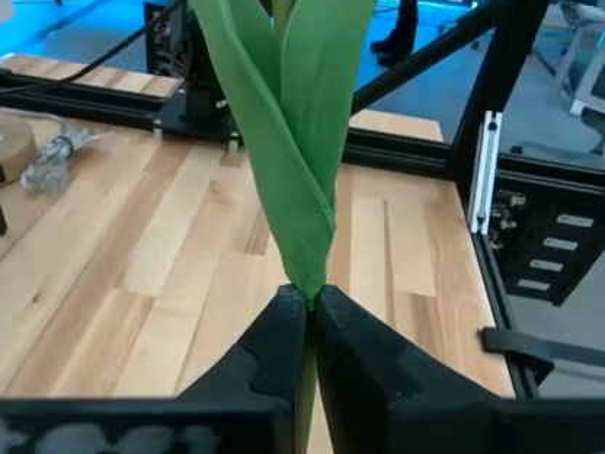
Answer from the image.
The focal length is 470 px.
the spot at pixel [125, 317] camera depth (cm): 40.3
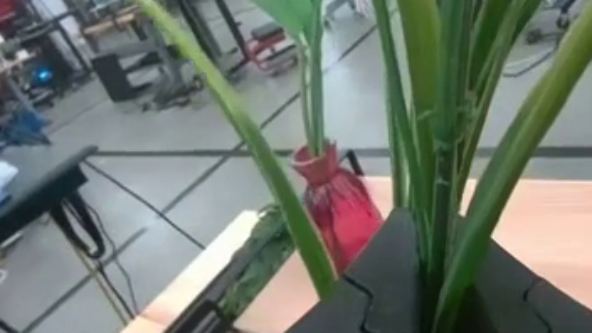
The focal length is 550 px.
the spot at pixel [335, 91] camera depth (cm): 372.1
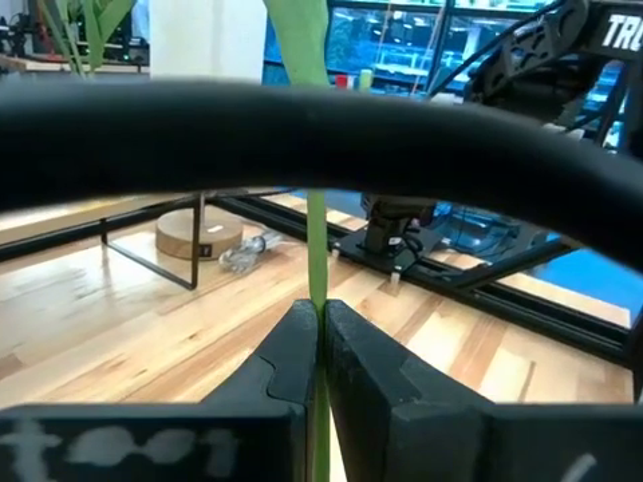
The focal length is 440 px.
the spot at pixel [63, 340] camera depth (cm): 43.5
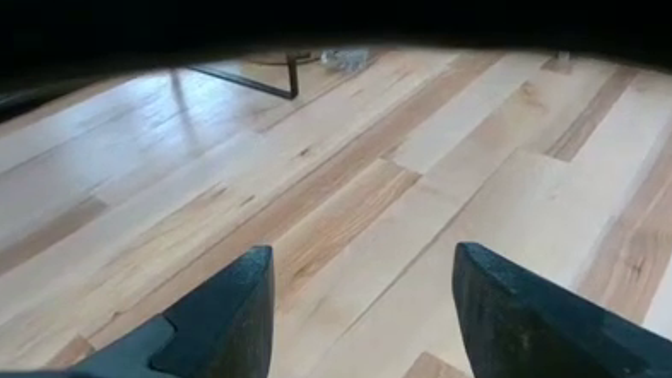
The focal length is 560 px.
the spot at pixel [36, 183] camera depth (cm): 46.5
